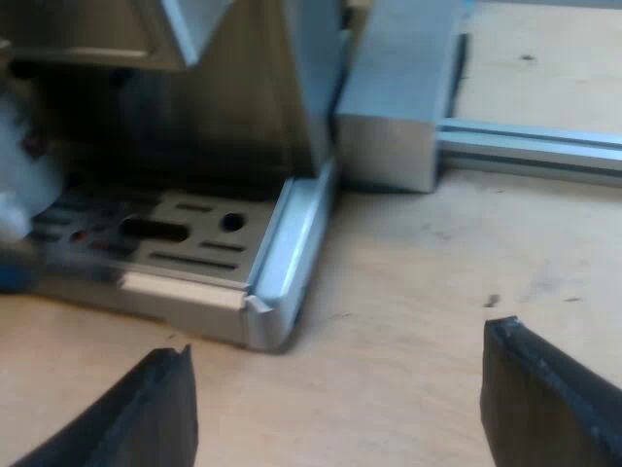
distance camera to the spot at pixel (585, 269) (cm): 44.0
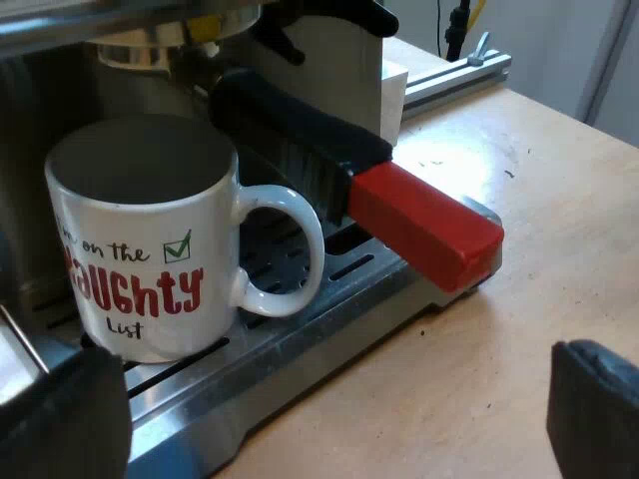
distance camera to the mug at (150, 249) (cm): 25.2
